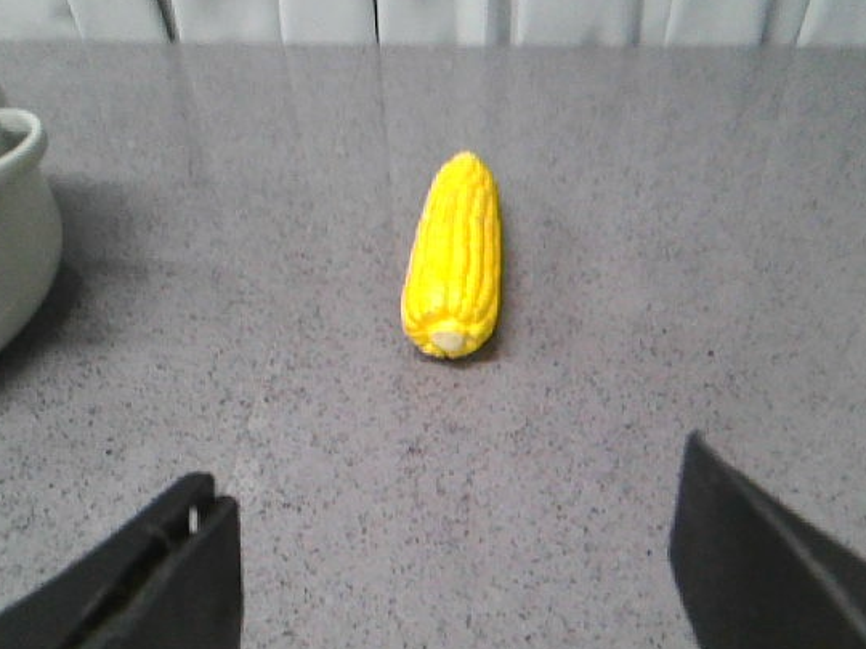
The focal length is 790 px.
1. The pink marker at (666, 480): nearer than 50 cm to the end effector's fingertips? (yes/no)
There isn't a pink marker in this view.
2. Where in the image can you see the corn?
(456, 255)
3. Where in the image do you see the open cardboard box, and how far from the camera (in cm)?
No open cardboard box in view, so I can't say.
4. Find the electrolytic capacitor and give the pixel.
I don't see any electrolytic capacitor in this image.
